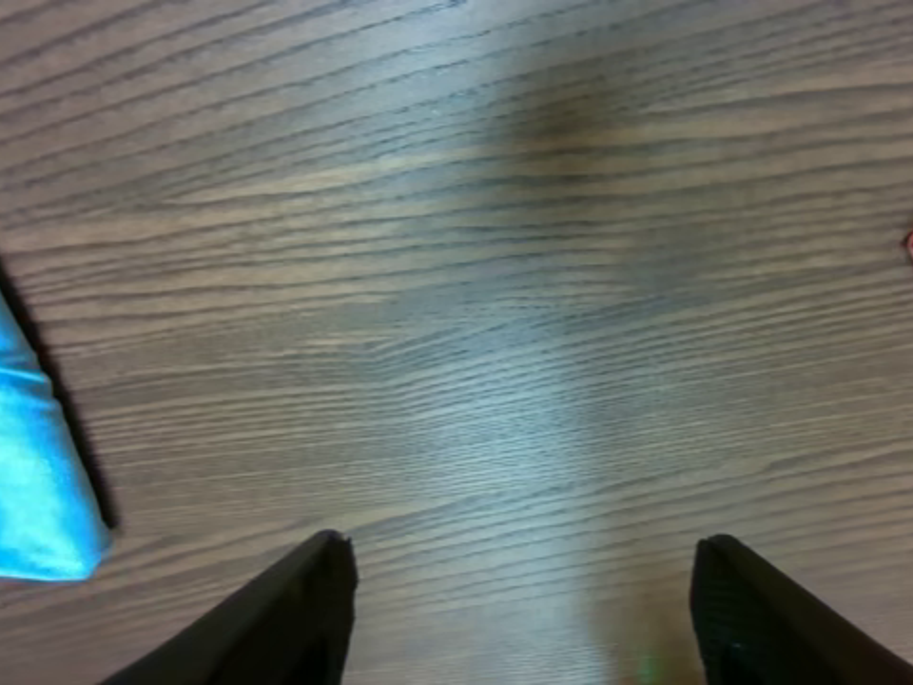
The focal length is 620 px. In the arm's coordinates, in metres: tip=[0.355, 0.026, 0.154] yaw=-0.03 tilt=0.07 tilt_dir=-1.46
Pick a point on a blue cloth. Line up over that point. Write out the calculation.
Blue cloth: pixel (8, 512)
Spot straight below the gripper: (520, 232)
Error right in the image ≈ -0.228 m
Error up in the image ≈ -0.123 m
Image right, in the arm's axes = (cos(yaw), sin(yaw)) = (cos(-0.03), sin(-0.03)) = (1.000, -0.030)
Image up, in the arm's axes = (-sin(yaw), cos(yaw)) = (0.030, 1.000)
Move = error right * image right + error up * image up = -0.228 * (1.000, -0.030) + (-0.123) * (0.030, 1.000) = (-0.232, -0.116) m
Goal = tip + move = (0.355, 0.026) + (-0.232, -0.116) = (0.123, -0.090) m
Distance to move = sqrt((-0.232)^2 + (-0.116)^2) = 0.259 m
Lined up to begin with (within 0.02 m)? 0.259 >= 0.02, so no
